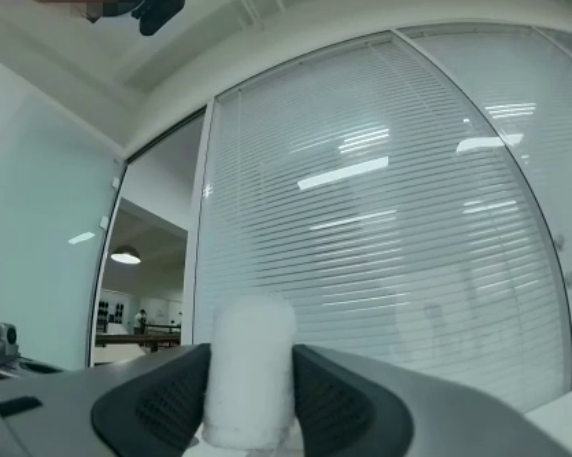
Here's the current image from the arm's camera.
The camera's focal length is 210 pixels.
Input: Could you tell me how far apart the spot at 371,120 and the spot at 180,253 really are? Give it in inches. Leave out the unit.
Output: 158.7
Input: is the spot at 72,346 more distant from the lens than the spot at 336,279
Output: yes
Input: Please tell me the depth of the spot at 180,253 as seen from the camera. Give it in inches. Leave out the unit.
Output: 148.7
